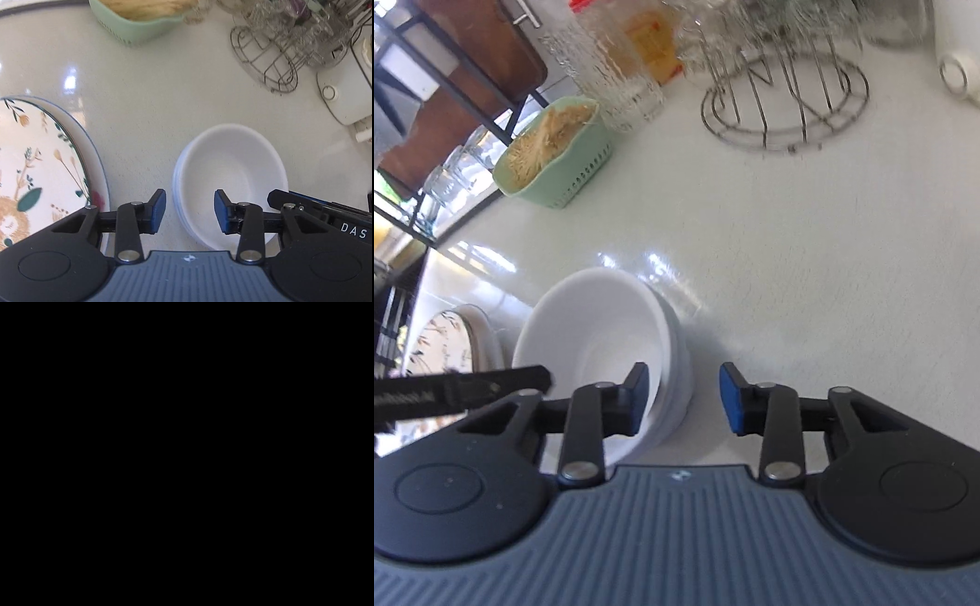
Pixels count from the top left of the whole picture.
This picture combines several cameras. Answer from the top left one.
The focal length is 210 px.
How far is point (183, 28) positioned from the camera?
299mm

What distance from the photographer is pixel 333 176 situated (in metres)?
0.33

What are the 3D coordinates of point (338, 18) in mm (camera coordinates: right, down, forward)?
(354, -306, 306)

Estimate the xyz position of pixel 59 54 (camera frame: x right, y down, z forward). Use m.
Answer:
(-0.165, -0.124, 0.211)

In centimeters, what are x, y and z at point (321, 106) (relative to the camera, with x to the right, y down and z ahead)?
(30.5, -9.7, 38.7)

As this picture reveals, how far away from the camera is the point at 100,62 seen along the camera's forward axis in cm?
22.9

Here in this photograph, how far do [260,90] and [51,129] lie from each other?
0.30 metres

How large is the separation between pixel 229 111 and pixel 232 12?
0.26 meters

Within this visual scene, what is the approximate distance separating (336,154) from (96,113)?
0.44 metres

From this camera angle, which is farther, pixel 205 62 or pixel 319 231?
pixel 205 62

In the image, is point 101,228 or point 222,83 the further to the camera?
point 222,83

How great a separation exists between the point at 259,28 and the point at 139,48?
19.9 centimetres

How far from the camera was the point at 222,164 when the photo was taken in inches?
8.09

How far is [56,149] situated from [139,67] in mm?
151

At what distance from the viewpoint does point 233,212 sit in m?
0.10

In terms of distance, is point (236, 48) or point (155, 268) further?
point (236, 48)

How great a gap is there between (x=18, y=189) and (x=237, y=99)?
0.29 meters

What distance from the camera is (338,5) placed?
0.35 metres

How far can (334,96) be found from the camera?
1.168ft

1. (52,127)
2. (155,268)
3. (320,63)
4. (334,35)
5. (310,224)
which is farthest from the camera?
(320,63)

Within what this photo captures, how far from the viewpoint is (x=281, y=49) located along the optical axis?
1.224 ft

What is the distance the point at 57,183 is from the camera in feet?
0.49

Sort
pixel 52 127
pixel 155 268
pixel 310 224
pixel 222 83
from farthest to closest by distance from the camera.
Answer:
pixel 222 83, pixel 52 127, pixel 310 224, pixel 155 268
